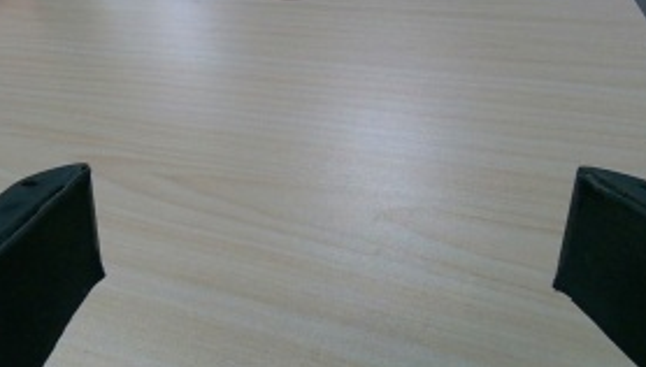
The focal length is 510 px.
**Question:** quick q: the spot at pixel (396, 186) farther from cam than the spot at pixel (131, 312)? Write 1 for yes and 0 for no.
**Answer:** 1

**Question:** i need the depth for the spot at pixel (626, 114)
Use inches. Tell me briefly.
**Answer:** About 9.8 in from the camera.

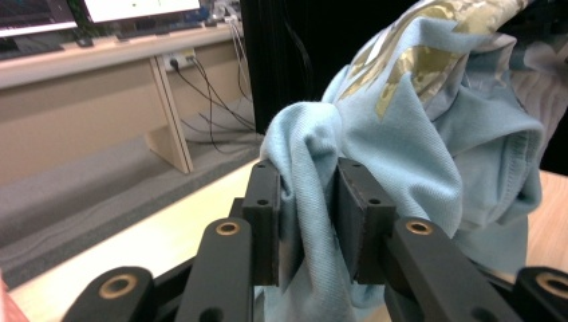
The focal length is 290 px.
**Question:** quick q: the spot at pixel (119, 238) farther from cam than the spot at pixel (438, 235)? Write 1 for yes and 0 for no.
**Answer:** 1

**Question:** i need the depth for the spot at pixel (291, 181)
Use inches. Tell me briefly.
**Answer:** About 3.8 in from the camera.

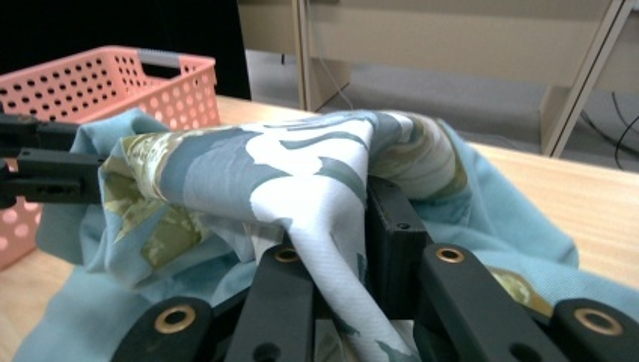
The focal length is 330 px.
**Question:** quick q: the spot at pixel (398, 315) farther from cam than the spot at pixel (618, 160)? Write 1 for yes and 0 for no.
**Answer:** 0

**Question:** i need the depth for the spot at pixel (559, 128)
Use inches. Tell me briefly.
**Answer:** About 53.7 in from the camera.

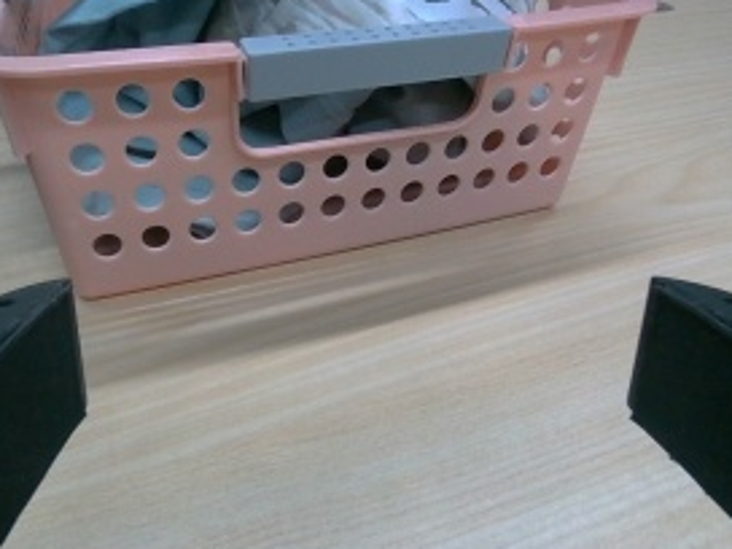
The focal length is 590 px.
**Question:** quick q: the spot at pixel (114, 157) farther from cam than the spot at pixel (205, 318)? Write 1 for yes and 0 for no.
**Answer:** 0

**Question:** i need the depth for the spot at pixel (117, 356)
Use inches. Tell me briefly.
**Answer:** About 6.8 in from the camera.

